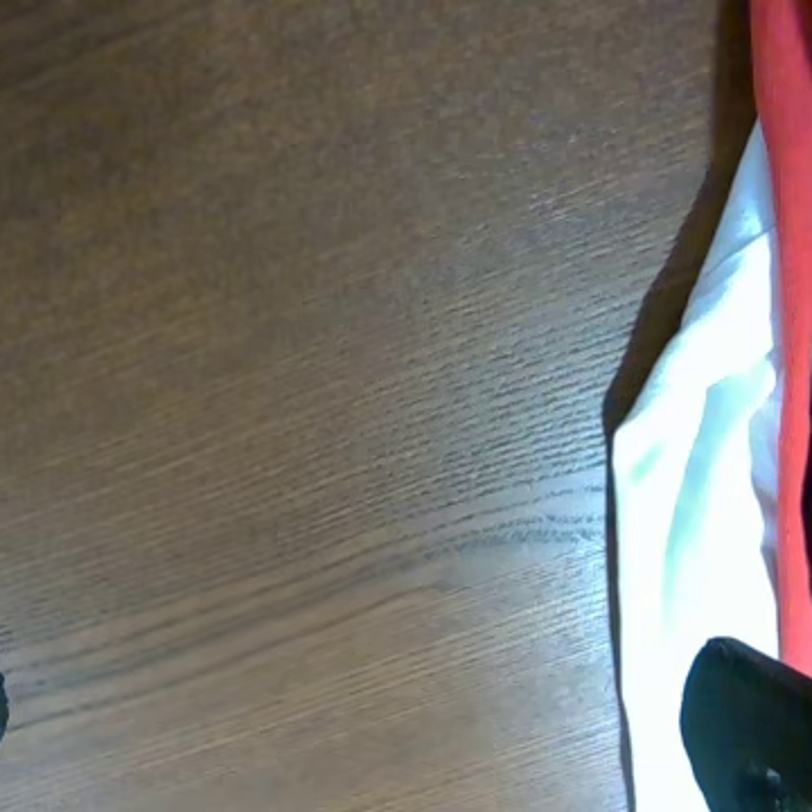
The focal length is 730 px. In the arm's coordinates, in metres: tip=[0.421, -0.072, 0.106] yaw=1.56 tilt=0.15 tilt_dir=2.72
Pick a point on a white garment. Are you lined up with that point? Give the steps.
White garment: pixel (698, 436)
Going straight down, the gripper lands at: (320, 403)
Error right in the image: about 0.109 m
Error up in the image: about -0.010 m
Image right, in the arm's axes = (cos(yaw), sin(yaw)) = (cos(1.56), sin(1.56)) = (0.011, 1.000)
Image up, in the arm's axes = (-sin(yaw), cos(yaw)) = (-1.000, 0.011)
Move = error right * image right + error up * image up = 0.109 * (0.011, 1.000) + (-0.010) * (-1.000, 0.011) = (0.011, 0.109) m
New position = tip + move = (0.421, -0.072) + (0.011, 0.109) = (0.432, 0.037) m
Distance to move = sqrt(0.011^2 + 0.109^2) = 0.110 m
Lined up (within 0.02 m)? 0.110 >= 0.02, so no
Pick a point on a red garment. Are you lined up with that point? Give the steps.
Red garment: pixel (797, 82)
Going straight down, the gripper lands at: (320, 403)
Error right in the image: about 0.113 m
Error up in the image: about 0.084 m
Image right, in the arm's axes = (cos(yaw), sin(yaw)) = (cos(1.56), sin(1.56)) = (0.011, 1.000)
Image up, in the arm's axes = (-sin(yaw), cos(yaw)) = (-1.000, 0.011)
Move = error right * image right + error up * image up = 0.113 * (0.011, 1.000) + 0.084 * (-1.000, 0.011) = (-0.083, 0.114) m
New position = tip + move = (0.421, -0.072) + (-0.083, 0.114) = (0.338, 0.042) m
Distance to move = sqrt((-0.083)^2 + 0.114^2) = 0.141 m
Lined up (within 0.02 m)? 0.141 >= 0.02, so no
